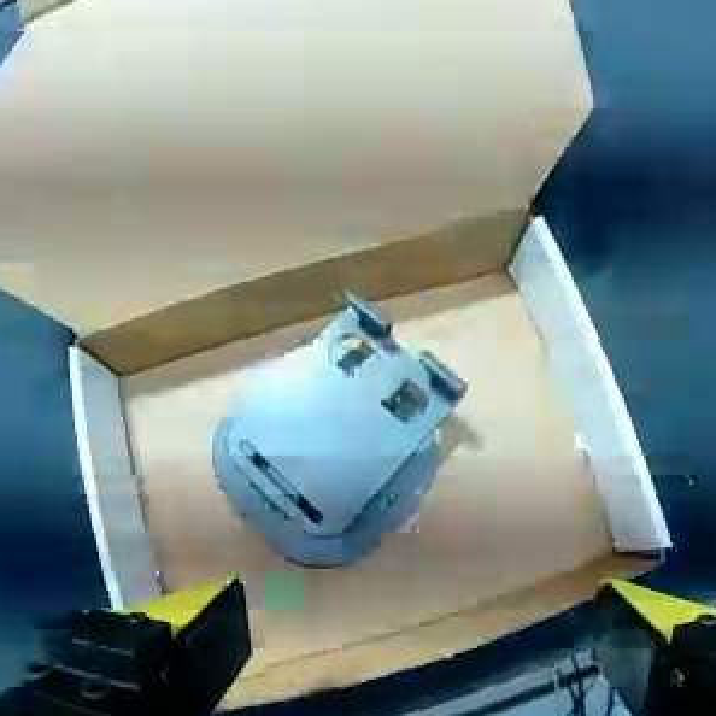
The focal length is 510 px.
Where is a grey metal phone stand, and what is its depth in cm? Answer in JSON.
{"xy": [326, 459], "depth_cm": 18.1}
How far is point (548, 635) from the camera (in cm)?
19.1
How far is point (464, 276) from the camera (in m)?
0.219
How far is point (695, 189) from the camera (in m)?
0.252
